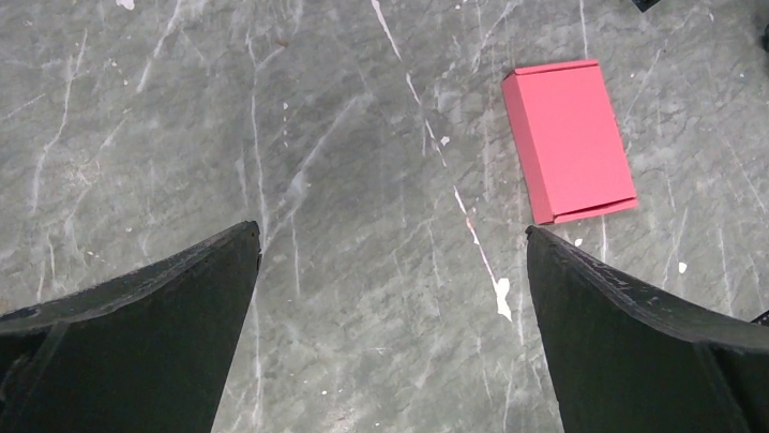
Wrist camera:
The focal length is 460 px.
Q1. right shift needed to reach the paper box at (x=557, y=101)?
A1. yes

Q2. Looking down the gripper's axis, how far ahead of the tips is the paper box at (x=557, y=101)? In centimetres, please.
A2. ~21.1 centimetres

